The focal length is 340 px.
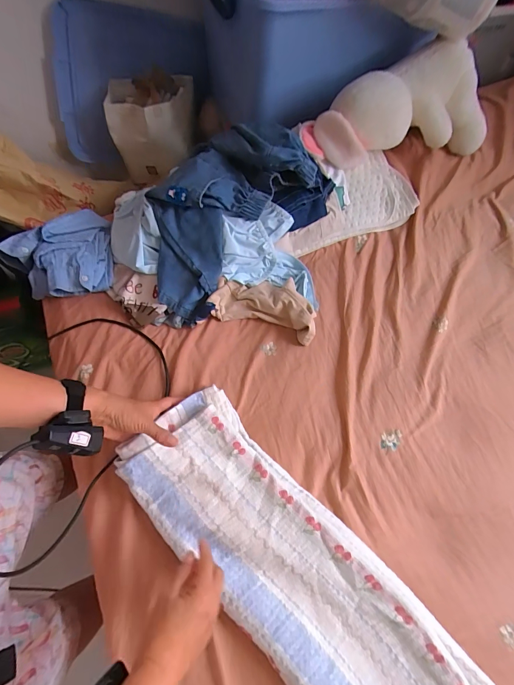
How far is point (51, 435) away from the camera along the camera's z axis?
36.5 cm

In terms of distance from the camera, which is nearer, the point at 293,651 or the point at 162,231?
the point at 293,651

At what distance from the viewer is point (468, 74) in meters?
0.685

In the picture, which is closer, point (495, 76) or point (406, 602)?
point (406, 602)

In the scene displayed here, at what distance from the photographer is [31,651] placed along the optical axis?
1.456ft

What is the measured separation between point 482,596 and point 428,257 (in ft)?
1.822

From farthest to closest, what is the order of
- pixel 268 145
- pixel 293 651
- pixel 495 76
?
pixel 495 76 → pixel 268 145 → pixel 293 651

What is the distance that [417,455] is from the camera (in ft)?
1.797

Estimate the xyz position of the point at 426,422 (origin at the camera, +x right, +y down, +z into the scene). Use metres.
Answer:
(0.278, 0.131, 0.565)

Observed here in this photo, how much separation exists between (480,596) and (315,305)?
49.7 cm

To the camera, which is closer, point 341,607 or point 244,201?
point 341,607

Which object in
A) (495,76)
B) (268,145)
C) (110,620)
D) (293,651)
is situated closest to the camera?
(293,651)

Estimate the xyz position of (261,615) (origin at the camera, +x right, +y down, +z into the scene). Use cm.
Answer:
(0.6, 35.2, 44.4)

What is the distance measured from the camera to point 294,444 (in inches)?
21.91

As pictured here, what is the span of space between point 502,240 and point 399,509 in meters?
0.556

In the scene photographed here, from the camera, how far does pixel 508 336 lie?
617mm

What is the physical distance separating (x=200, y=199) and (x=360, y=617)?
66.9cm

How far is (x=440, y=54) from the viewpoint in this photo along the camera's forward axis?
2.262ft

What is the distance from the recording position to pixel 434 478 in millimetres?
539

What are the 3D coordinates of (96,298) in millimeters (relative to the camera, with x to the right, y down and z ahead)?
(-303, -83, 652)

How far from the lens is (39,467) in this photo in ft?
1.884

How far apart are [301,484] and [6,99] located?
3.570ft

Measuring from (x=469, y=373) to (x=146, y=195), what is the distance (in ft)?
2.157
